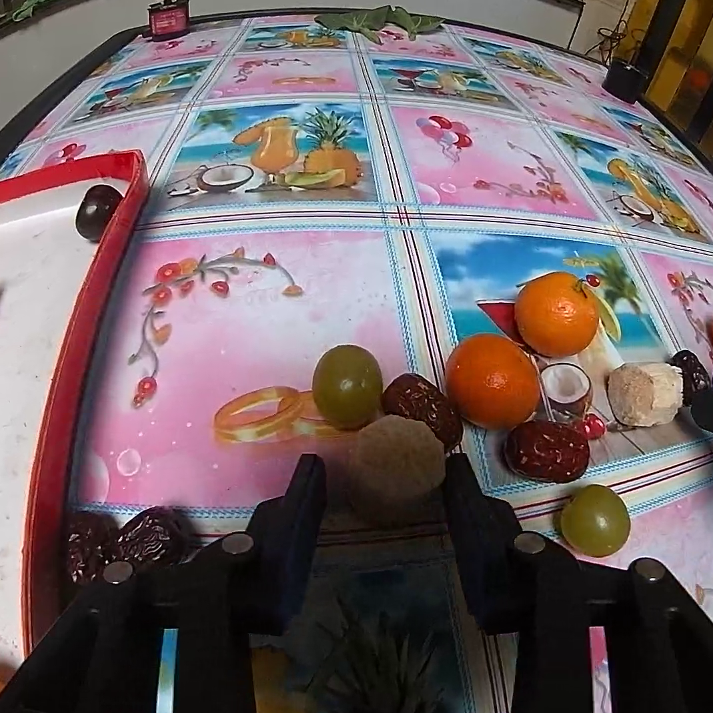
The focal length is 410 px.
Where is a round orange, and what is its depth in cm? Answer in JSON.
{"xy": [493, 383], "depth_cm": 12.7}
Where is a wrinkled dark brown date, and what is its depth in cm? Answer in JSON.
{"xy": [537, 450], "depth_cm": 12.5}
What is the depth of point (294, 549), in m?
0.081
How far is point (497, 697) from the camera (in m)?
0.094
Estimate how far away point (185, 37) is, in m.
0.382
